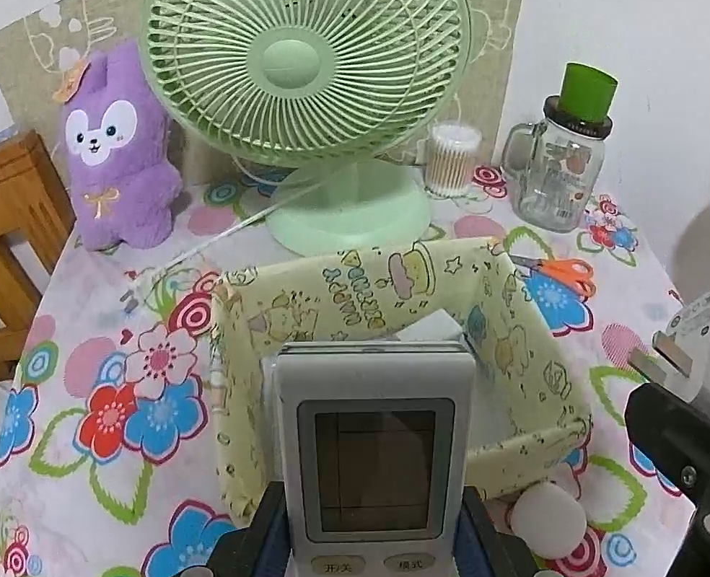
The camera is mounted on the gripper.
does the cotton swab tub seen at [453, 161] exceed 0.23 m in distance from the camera Yep
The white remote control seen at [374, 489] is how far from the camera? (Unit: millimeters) About 95 mm
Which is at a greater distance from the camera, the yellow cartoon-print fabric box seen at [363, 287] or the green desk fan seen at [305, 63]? The yellow cartoon-print fabric box
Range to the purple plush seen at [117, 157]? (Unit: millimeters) About 389 mm
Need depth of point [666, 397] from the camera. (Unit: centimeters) About 9.4 cm
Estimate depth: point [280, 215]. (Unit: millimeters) About 452 mm
